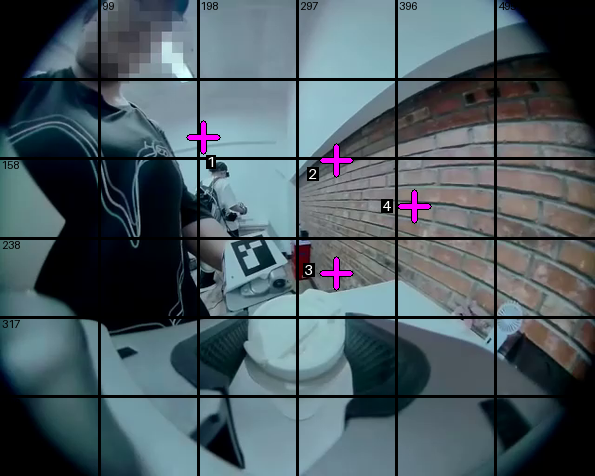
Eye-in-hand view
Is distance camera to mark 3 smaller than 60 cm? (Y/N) N.
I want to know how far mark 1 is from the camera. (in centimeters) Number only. 177.7
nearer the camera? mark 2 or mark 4 mark 4
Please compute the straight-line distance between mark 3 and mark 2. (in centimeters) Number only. 86.8
